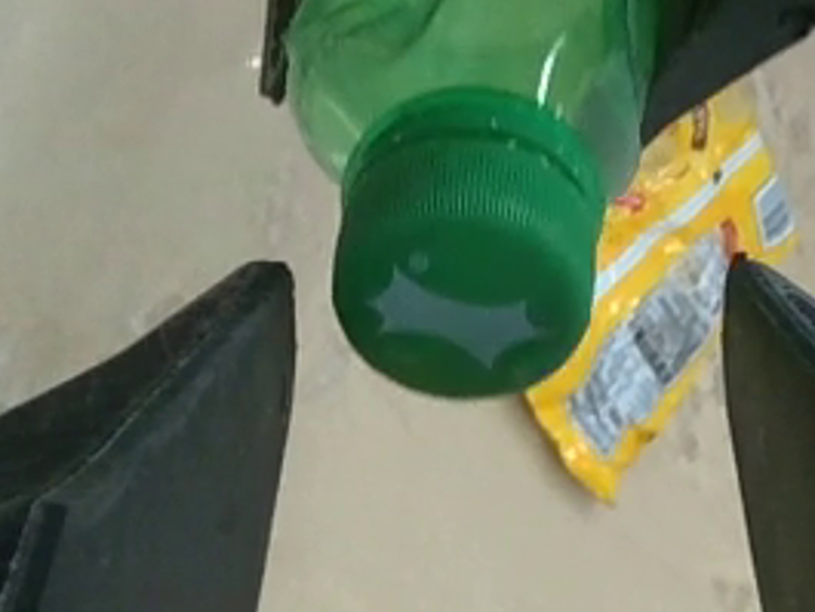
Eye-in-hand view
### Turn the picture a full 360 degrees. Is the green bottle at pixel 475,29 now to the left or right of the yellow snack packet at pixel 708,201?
Left.

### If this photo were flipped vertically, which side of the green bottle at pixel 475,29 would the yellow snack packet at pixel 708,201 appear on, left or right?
Right.

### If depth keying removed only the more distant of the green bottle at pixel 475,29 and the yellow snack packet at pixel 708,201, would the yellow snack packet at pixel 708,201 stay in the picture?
No.

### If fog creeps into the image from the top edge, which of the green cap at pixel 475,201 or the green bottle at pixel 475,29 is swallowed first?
The green bottle.

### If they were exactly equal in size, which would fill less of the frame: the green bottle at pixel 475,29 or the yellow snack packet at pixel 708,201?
The yellow snack packet.

